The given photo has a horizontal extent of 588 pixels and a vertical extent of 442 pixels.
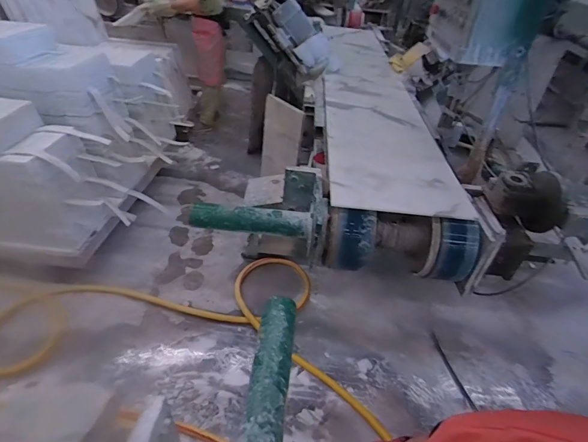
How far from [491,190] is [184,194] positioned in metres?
1.824

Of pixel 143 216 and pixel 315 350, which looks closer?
pixel 315 350

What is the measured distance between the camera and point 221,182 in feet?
8.409

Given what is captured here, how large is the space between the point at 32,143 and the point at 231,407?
4.004 ft

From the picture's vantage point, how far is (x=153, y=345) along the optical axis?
4.959 feet

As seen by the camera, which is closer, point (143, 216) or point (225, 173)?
point (143, 216)

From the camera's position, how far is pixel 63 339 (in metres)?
1.470

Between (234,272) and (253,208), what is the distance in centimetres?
70.9

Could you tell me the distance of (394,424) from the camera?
4.448 feet

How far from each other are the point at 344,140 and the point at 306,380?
1011 mm

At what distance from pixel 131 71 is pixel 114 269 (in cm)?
101.0

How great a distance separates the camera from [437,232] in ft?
3.688

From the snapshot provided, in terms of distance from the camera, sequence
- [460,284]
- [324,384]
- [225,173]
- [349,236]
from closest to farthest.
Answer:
[349,236] < [460,284] < [324,384] < [225,173]

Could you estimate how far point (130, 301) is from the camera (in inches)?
63.37

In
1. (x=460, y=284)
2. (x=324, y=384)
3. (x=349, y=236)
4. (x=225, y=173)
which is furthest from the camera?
(x=225, y=173)

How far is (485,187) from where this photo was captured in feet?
4.122

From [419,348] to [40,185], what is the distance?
5.613 feet

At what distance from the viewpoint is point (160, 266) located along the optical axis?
180.6 centimetres

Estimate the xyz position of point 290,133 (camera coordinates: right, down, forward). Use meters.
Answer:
(-0.020, -0.457, 1.878)

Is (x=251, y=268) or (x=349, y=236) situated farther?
(x=251, y=268)

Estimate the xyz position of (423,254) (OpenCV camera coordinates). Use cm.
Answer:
(43.1, 11.0, 119.8)

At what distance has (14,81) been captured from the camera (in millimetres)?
1540

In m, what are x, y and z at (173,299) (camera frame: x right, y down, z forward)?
(-0.561, 0.366, 1.679)
